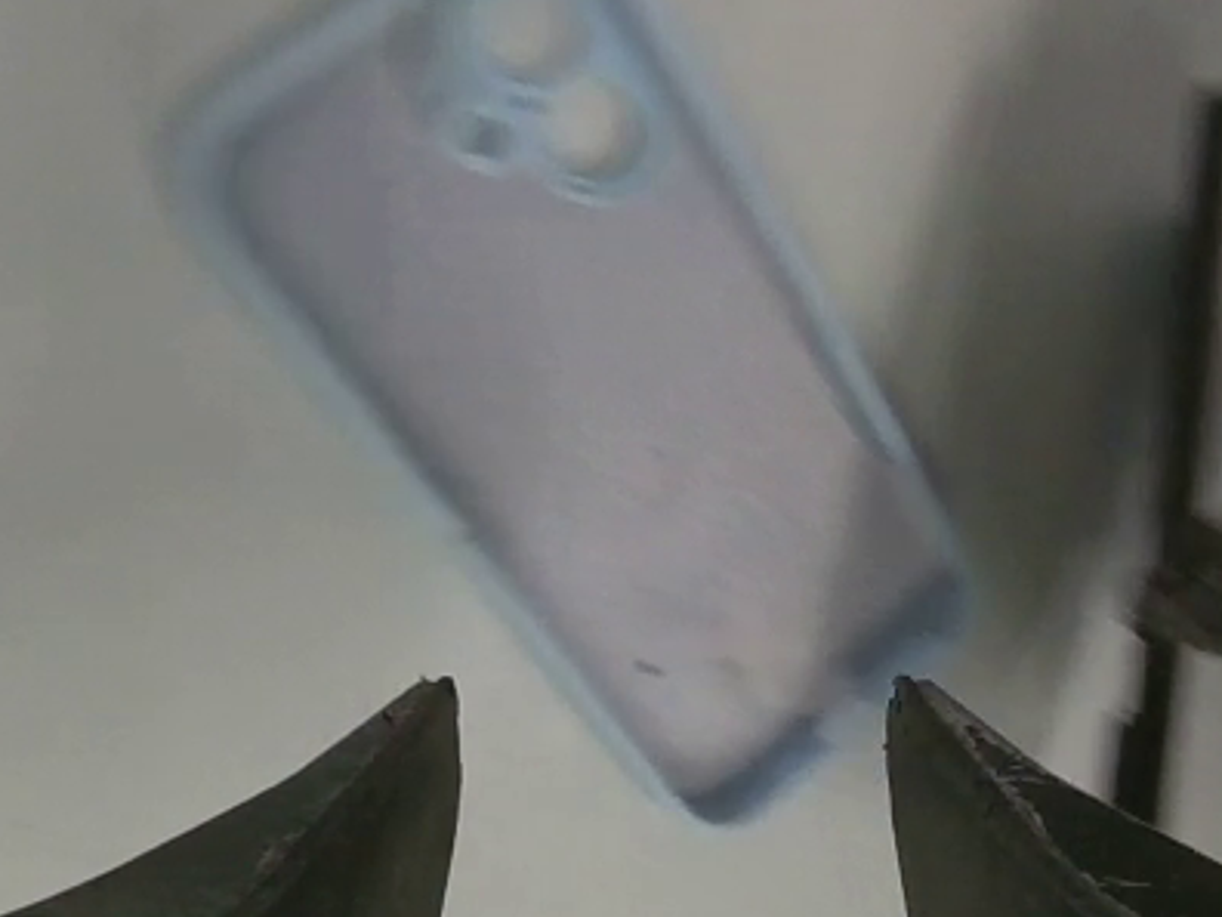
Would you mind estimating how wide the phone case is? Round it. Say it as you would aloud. Eight centimetres
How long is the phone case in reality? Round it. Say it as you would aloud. Fifteen centimetres
